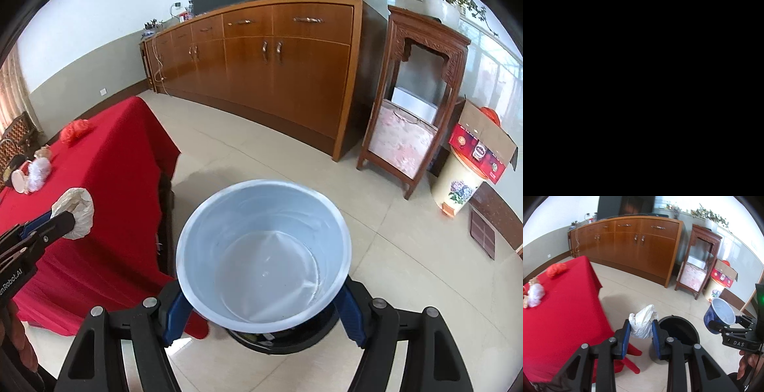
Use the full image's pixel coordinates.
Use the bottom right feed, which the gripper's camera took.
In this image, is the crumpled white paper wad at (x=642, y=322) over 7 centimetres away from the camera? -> Yes
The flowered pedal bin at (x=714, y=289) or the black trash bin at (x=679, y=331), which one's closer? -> The black trash bin
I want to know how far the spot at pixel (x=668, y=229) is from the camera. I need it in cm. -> About 66.8 centimetres
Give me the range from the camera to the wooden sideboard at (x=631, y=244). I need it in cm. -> About 95.3 centimetres
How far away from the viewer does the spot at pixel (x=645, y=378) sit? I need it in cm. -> About 39.4 centimetres
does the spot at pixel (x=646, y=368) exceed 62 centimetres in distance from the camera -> No
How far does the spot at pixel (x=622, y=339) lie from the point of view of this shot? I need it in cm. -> About 7.9 centimetres
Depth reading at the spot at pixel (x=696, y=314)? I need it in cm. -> About 80.4 centimetres
